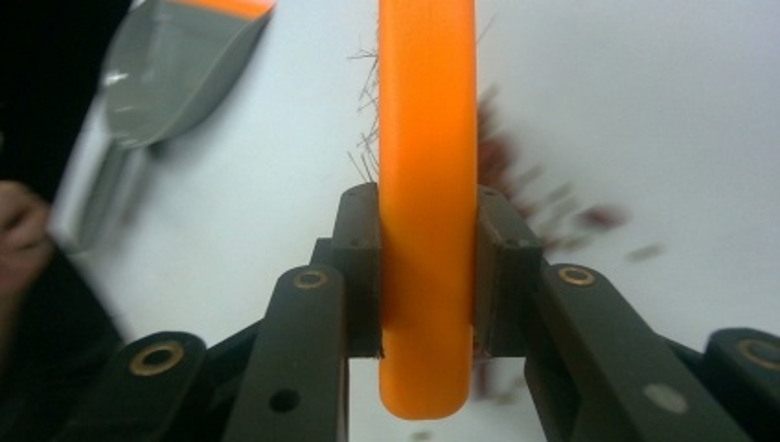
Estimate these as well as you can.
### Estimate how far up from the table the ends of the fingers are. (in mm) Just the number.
82

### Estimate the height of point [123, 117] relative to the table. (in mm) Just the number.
26

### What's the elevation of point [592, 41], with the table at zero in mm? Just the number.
0

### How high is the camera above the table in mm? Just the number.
182

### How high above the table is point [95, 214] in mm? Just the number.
35

